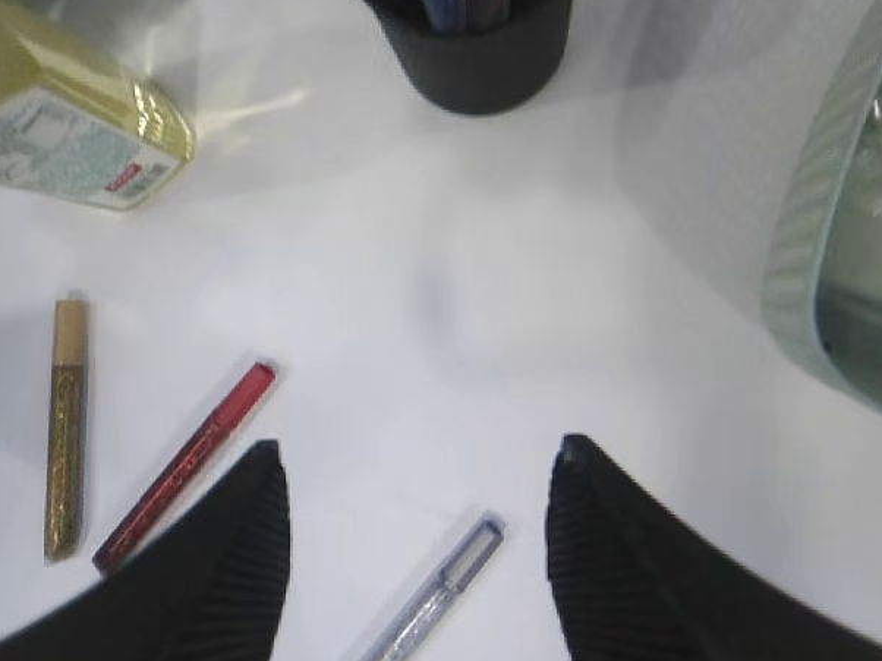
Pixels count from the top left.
How far does the arm still need to advance before the fingertips are even with the gold tube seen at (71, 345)? Round it.
=> 22cm.
What's the along-axis gap between the gripper tips and the yellow bottle? Round it.
=> 16cm.
how much do i slide the jaws over and up or down so they're lined up on the yellow bottle
Round it.
=> Left: 12cm; up: 3cm.
Is the gold tube left or right of the gripper, and by how much? Round it.
=> Left: 16cm.
